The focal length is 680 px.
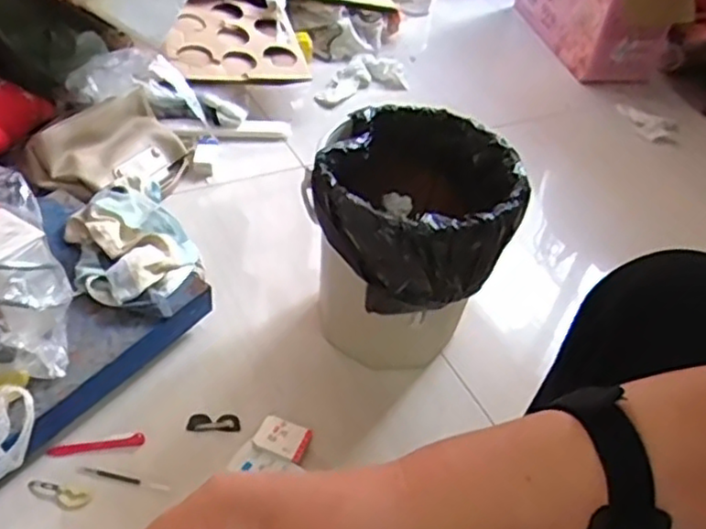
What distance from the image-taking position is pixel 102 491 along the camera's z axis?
29.01 inches

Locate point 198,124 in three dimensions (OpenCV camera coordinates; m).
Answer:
(-0.273, -0.246, 1.194)

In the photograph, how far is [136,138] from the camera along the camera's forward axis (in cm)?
110.7

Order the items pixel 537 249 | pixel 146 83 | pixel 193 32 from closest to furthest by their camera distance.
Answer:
1. pixel 146 83
2. pixel 193 32
3. pixel 537 249

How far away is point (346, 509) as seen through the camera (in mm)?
277

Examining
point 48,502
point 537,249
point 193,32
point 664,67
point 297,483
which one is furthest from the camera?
point 537,249

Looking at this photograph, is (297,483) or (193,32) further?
(193,32)

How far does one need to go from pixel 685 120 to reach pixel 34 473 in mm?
1301

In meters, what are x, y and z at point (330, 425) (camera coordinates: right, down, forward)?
(-0.028, 0.194, 0.824)

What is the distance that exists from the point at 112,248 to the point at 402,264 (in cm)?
38.8

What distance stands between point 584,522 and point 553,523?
0.014 meters

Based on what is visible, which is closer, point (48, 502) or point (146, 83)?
point (48, 502)

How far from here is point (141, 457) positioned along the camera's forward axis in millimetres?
776

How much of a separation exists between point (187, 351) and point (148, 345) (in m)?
0.072

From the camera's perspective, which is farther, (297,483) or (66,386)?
(66,386)

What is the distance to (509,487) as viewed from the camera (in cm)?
29.0

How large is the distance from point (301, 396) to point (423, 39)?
1.196m

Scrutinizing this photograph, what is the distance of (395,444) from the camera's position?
0.828m

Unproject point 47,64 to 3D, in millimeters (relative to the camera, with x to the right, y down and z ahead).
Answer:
(-460, -301, 1012)

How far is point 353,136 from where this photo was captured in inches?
33.07

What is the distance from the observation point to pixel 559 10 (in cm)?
161.0

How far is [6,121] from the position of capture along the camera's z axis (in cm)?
98.6

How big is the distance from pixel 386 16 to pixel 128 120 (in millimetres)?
701
